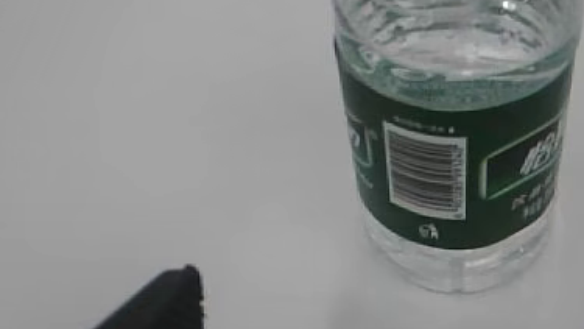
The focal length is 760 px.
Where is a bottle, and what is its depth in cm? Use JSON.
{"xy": [463, 152], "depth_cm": 18.2}
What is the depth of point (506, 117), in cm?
17.6
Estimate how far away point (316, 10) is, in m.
0.337
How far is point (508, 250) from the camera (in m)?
0.216
